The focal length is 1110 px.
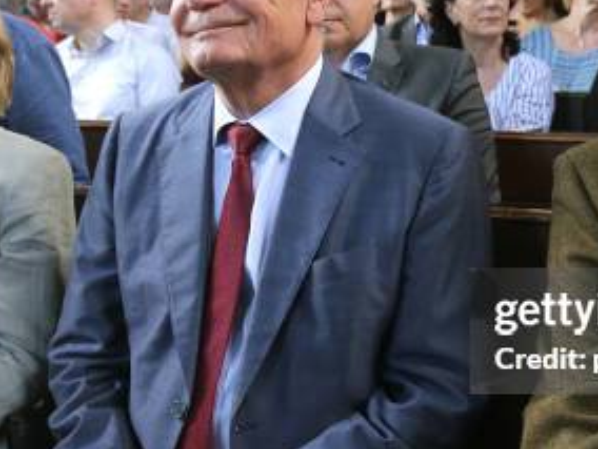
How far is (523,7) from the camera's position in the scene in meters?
5.30

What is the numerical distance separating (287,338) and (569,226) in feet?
1.56

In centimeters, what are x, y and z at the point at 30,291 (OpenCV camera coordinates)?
(-50, 13, 213)

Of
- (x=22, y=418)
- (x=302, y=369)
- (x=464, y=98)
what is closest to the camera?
(x=302, y=369)

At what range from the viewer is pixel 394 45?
3522 mm

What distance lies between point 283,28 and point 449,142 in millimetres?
336

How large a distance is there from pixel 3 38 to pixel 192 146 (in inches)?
26.2

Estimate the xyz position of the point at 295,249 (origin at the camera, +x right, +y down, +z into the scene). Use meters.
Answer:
(0.00, 0.04, 1.77)

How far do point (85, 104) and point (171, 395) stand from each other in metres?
3.29

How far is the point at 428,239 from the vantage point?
1.79 m

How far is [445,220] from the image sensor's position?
71.0 inches

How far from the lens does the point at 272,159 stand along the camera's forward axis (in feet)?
6.23

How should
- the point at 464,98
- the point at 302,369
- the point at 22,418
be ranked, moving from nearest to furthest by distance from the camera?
the point at 302,369 < the point at 22,418 < the point at 464,98

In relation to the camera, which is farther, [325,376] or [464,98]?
[464,98]

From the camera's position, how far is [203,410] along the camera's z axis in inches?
71.4

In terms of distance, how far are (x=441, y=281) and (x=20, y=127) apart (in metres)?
1.53

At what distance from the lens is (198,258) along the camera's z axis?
1.84 meters

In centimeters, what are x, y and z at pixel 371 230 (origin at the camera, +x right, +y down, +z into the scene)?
(12, 1, 179)

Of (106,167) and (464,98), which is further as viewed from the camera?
(464,98)

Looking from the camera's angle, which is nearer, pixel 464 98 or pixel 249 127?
pixel 249 127

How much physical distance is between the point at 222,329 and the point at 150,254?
0.20 m

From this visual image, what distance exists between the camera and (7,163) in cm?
218

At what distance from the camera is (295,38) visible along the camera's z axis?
1.88m
